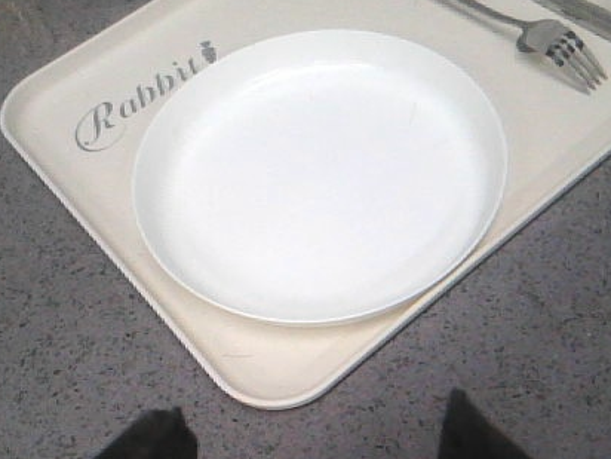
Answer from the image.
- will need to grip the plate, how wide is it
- 18.2 centimeters
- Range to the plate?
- 37.3 centimeters
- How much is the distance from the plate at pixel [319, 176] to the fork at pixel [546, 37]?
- 15.2 centimeters
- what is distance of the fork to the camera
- 40.3 centimeters
